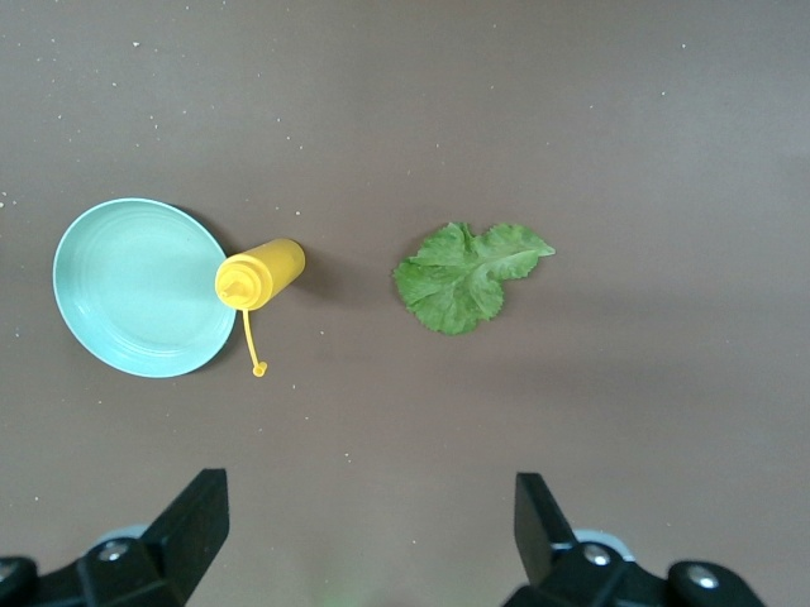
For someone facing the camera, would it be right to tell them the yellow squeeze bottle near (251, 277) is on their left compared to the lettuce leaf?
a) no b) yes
a
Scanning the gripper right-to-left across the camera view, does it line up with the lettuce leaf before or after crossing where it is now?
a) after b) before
b
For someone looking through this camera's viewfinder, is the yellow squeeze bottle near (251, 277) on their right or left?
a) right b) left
b
